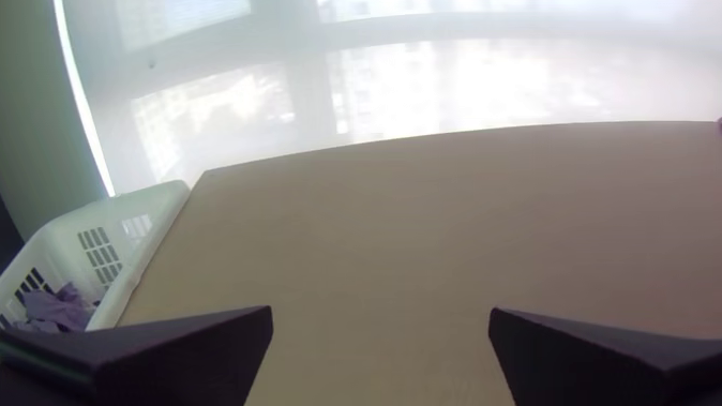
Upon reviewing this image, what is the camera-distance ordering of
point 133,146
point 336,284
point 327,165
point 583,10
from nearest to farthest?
point 336,284, point 327,165, point 583,10, point 133,146

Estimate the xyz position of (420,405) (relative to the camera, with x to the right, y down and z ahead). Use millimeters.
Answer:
(35, 121, 195)

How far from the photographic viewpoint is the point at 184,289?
32.2 centimetres

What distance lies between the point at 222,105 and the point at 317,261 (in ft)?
1.768

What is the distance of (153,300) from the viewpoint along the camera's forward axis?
1.019 feet

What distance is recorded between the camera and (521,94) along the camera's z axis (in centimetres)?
71.7

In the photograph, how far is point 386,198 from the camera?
0.415 m

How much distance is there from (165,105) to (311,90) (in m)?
0.334

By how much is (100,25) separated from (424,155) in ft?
2.586

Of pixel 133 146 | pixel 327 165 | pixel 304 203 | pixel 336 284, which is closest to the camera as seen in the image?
pixel 336 284

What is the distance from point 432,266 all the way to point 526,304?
0.087 m

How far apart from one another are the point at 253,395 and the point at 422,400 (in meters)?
0.111

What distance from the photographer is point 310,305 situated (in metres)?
0.284

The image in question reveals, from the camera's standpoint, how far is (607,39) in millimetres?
643

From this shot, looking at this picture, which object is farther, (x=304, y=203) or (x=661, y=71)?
(x=661, y=71)

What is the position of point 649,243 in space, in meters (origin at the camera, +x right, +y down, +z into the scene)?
(0.278, 0.035, 0.276)

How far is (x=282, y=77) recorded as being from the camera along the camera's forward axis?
70.5cm

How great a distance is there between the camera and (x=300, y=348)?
9.75 inches

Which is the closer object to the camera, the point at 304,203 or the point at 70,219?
the point at 304,203

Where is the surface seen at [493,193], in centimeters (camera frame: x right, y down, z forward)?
(14.7, -1.2, 39.4)

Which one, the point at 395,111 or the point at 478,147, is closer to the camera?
the point at 478,147

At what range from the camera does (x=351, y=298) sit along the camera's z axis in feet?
0.939

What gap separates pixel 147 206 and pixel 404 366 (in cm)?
50.3
